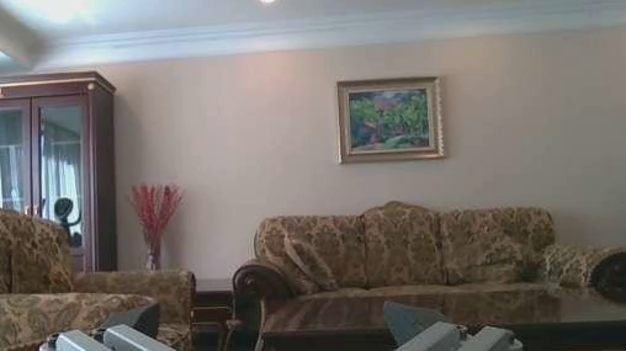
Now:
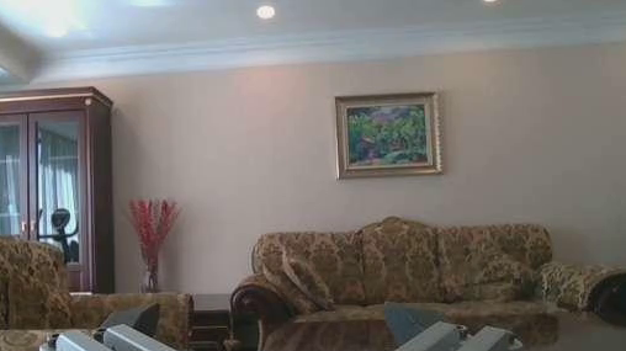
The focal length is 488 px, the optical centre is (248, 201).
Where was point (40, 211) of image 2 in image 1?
[43, 196]
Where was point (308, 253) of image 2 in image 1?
[310, 236]
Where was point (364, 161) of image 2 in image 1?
[366, 146]
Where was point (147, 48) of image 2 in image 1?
[149, 34]
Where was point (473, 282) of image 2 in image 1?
[476, 264]
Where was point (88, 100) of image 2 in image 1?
[90, 84]
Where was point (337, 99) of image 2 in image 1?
[339, 84]
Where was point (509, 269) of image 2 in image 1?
[511, 251]
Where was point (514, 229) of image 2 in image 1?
[516, 212]
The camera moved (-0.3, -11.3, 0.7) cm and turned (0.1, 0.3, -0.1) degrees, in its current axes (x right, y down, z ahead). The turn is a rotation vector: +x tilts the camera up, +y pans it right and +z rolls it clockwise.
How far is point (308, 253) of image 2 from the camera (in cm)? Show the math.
Match in image 1: (310, 236)
Lens distortion: small
Without the rotation = (310, 236) rotated by (-0.1, -0.3, 0.1) degrees = (307, 237)
Disparity in y = 237 - 253 = -16 px
Pixels from centre = 237 - 201 = 36 px
Depth = (focal length × move down - pixels from centre × move ahead) / disparity = (488 × (-11.3) - 36 × 0.7) / (-16) = (-5514.4 - 25.2) / (-16) = -5539.6 / (-16) = 346.2 cm
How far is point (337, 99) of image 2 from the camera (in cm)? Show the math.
Match in image 1: (339, 84)
Lens distortion: small
Without the rotation = (339, 84) rotated by (-0.1, -0.3, 0.1) degrees = (337, 85)
Disparity in y = 85 - 99 = -14 px
Pixels from centre = 85 - 201 = -116 px
Depth = (focal length × move down - pixels from centre × move ahead) / disparity = (488 × (-11.3) - (-116) × 0.7) / (-14) = (-5514.4 - (-81.2)) / (-14) = -5433.2 / (-14) = 388.1 cm
